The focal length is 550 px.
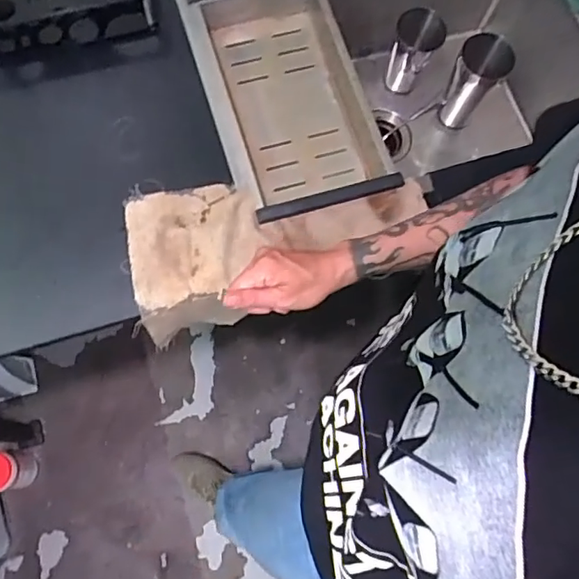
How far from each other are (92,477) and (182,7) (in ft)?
3.971

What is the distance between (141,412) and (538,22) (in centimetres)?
130.2

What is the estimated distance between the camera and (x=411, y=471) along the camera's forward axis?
0.296m

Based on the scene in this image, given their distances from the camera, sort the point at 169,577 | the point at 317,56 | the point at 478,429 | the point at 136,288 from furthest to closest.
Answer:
1. the point at 169,577
2. the point at 317,56
3. the point at 136,288
4. the point at 478,429

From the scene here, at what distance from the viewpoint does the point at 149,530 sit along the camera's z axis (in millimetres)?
1458

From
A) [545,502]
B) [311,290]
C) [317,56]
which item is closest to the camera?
[545,502]

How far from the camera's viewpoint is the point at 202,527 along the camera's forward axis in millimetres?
1458

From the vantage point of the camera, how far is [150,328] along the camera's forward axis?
74.3 cm

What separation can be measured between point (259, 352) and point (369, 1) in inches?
38.29

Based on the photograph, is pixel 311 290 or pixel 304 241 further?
pixel 304 241

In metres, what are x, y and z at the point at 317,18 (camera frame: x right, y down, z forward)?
(0.044, -0.423, 0.859)

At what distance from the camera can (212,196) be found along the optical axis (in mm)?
726

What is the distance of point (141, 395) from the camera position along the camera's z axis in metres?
1.540

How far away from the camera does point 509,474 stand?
0.233 m

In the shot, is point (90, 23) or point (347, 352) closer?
point (90, 23)

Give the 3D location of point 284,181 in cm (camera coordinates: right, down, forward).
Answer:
(-0.6, -15.5, 79.1)

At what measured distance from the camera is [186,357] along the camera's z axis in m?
1.565

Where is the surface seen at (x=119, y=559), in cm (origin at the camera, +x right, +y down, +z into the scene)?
(-44.4, 70.3, 143.5)

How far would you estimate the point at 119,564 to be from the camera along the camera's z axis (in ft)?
4.700

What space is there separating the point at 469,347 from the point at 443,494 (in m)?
0.075

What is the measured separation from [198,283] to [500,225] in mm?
440

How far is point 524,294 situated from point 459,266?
0.090 m
